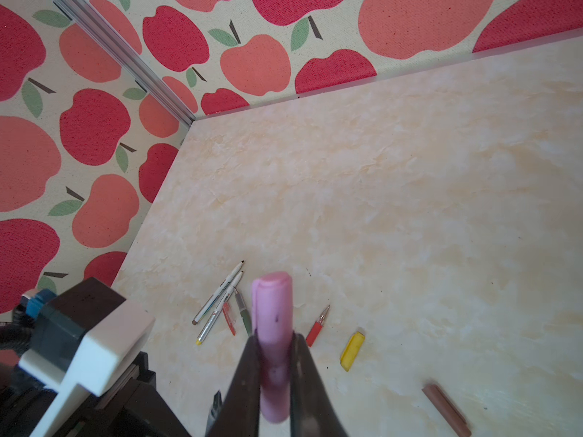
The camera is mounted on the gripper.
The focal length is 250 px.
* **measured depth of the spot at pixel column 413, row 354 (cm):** 28.1
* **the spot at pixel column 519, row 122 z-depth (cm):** 32.8
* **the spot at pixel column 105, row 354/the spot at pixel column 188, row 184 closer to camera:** spot at pixel column 105, row 354
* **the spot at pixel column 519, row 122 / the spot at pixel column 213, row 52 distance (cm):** 58.7
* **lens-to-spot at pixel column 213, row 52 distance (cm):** 55.7
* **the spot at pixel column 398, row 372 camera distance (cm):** 28.0
